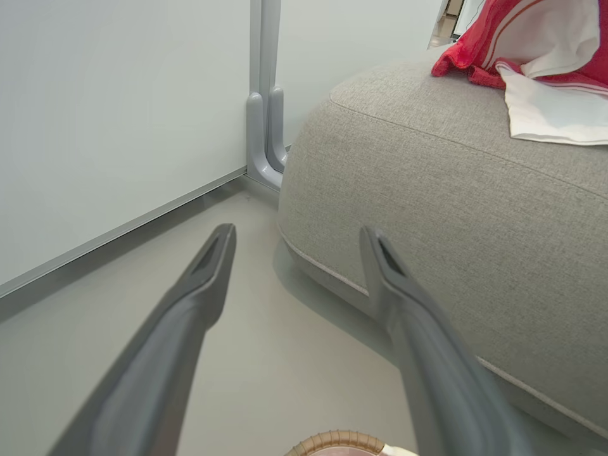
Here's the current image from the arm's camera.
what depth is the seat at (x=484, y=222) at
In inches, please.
11 in
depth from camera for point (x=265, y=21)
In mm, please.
543 mm
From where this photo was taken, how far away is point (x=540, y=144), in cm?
29 cm
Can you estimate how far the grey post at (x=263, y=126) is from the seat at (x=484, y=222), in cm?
49 cm
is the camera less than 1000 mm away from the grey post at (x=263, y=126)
yes
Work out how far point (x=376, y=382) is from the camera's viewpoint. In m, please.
0.44 m
